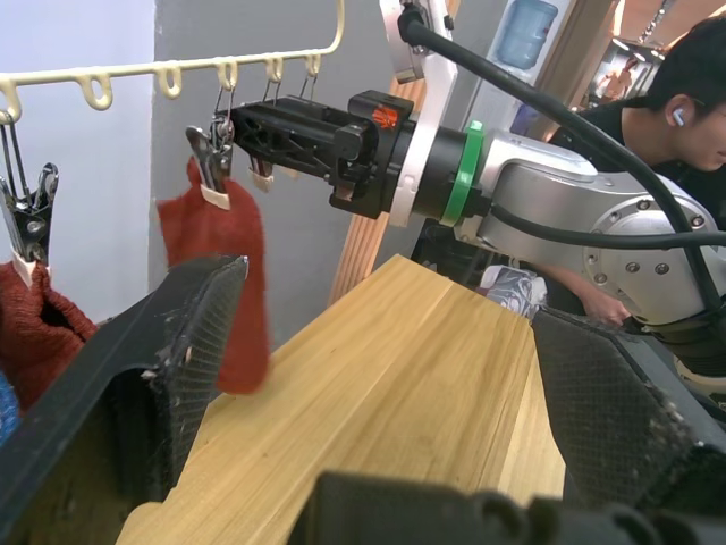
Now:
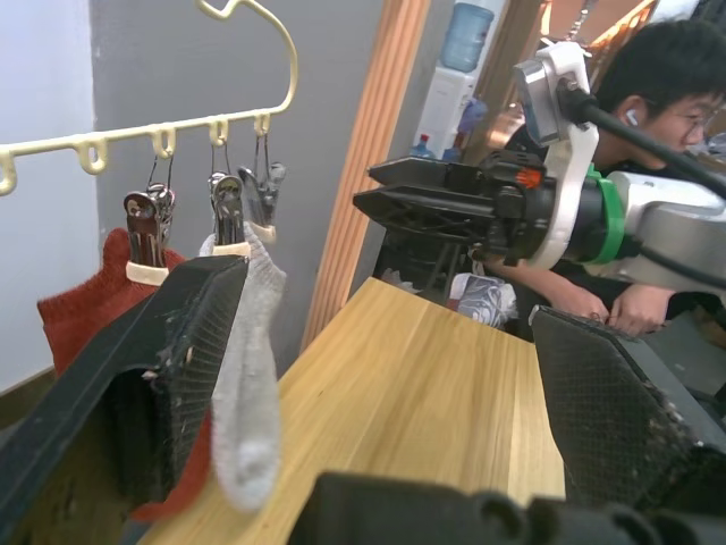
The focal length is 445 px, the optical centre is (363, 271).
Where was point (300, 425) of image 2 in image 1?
[310, 375]
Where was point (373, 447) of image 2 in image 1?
[378, 404]
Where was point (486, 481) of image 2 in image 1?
[485, 448]
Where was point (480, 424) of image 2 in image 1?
[487, 396]
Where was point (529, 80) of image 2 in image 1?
moved
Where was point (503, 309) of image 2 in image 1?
[533, 302]
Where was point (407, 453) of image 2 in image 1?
[410, 413]
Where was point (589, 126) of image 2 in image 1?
moved
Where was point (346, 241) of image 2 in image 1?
hidden
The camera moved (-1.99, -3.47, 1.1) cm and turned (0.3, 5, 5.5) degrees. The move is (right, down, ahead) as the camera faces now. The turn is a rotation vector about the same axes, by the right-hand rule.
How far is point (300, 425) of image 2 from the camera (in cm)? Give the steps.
Same point in image 1: (310, 375)
Lens distortion: small
Without the rotation = (310, 375) rotated by (-0.3, -5, -5.5) degrees = (281, 385)
Shift in y = 385 - 425 = -40 px
Pixels from centre = 385 - 271 = 114 px
Depth = (focal length · move down - pixels from centre · move ahead) / shift = (445 · (-3.47) - 114 · 1.1) / (-40) = (-1544.15 - 125.4) / (-40) = -1669.55 / (-40) = 41.7 cm
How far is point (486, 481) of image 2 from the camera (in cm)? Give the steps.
Same point in image 1: (485, 448)
Lens distortion: small
Without the rotation = (485, 448) rotated by (-0.3, -5, -5.5) degrees = (460, 436)
Shift in y = 436 - 481 = -45 px
Pixels from centre = 436 - 271 = 165 px
Depth = (focal length · move down - pixels from centre · move ahead) / shift = (445 · (-3.47) - 165 · 1.1) / (-45) = (-1544.15 - 181.5) / (-45) = -1725.65 / (-45) = 38.3 cm
